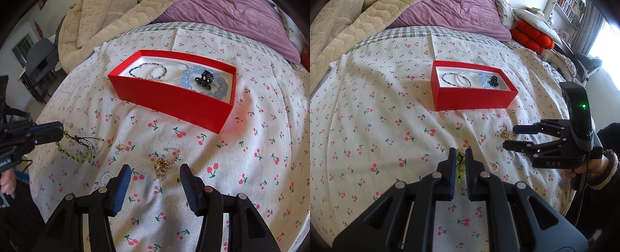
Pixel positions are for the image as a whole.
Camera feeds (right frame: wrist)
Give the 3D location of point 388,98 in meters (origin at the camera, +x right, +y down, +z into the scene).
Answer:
(-0.133, -0.044, 0.189)

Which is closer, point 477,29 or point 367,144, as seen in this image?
point 367,144

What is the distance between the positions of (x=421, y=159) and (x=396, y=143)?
1.83 inches

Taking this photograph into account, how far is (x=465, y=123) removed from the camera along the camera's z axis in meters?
0.212

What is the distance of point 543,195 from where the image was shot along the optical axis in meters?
0.161

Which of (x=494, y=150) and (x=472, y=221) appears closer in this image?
(x=472, y=221)

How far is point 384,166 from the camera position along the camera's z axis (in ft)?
0.452

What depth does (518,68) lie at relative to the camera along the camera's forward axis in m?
0.417

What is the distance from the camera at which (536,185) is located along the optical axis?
17.5 cm

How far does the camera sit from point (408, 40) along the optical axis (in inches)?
11.25

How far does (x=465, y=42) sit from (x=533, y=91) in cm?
31.3

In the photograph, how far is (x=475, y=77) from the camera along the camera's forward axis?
251 millimetres

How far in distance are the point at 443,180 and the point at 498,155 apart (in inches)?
5.88

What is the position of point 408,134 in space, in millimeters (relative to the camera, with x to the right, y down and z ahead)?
(-79, 20, 173)

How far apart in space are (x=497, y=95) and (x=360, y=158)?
0.272 meters

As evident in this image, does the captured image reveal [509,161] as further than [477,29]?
No

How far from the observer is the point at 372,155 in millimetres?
139
